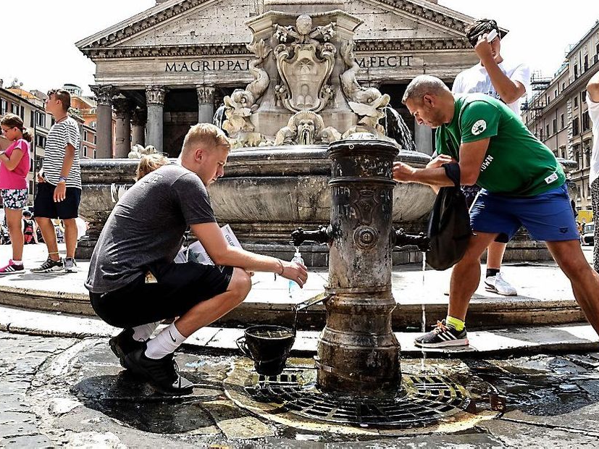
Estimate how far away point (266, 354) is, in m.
2.555
